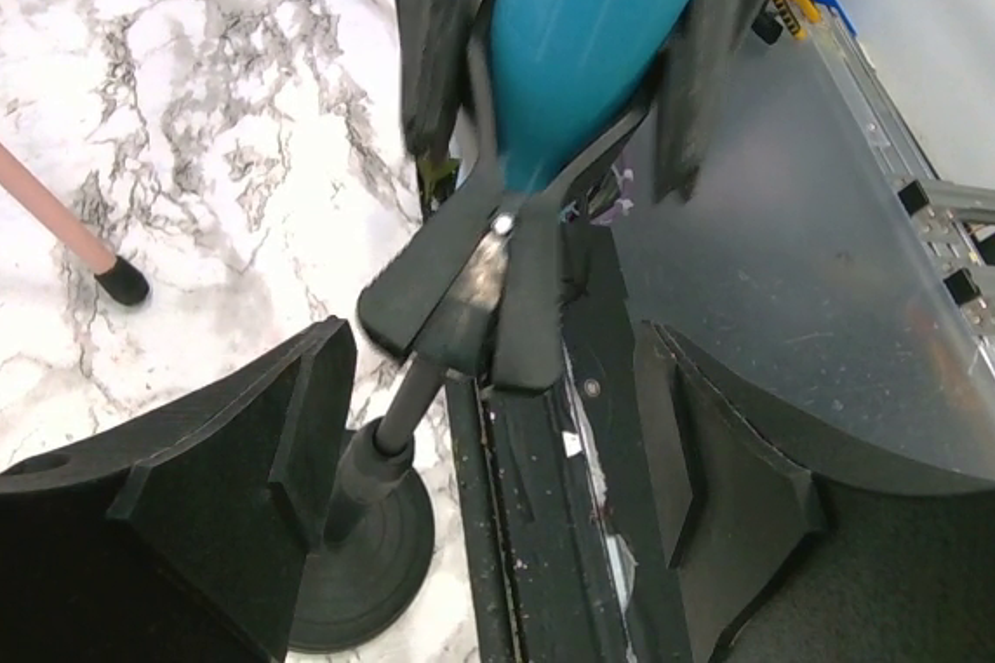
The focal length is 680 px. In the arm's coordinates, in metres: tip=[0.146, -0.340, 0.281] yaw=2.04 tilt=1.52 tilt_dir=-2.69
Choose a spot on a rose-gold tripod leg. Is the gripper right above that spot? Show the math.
Rose-gold tripod leg: pixel (113, 272)
Where the gripper would land: (493, 340)
Offset right in the image ≈ -0.147 m
Offset up in the image ≈ 0.137 m
Image right, in the arm's axes = (cos(yaw), sin(yaw)) = (cos(2.04), sin(2.04)) = (-0.452, 0.892)
Image up, in the arm's axes = (-sin(yaw), cos(yaw)) = (-0.892, -0.452)
Move = offset right * image right + offset up * image up = -0.147 * (-0.452, 0.892) + 0.137 * (-0.892, -0.452) = (-0.056, -0.193) m
New position = tip + move = (0.146, -0.340) + (-0.056, -0.193) = (0.090, -0.533) m
Distance to move = sqrt((-0.056)^2 + (-0.193)^2) = 0.201 m
Lined up (within 0.02 m)? 0.201 >= 0.02, so no
